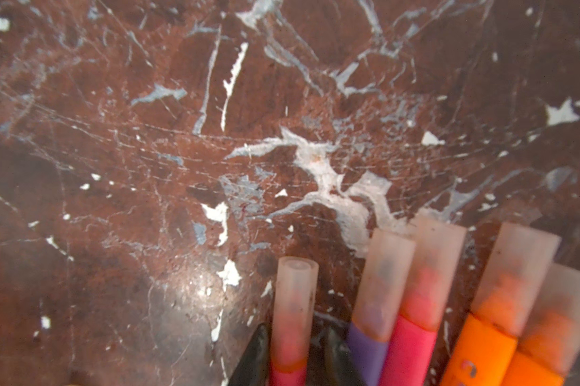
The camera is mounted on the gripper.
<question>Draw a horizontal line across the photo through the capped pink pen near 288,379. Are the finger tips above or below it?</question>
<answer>above</answer>
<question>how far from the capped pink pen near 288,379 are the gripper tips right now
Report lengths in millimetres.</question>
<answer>14 millimetres</answer>
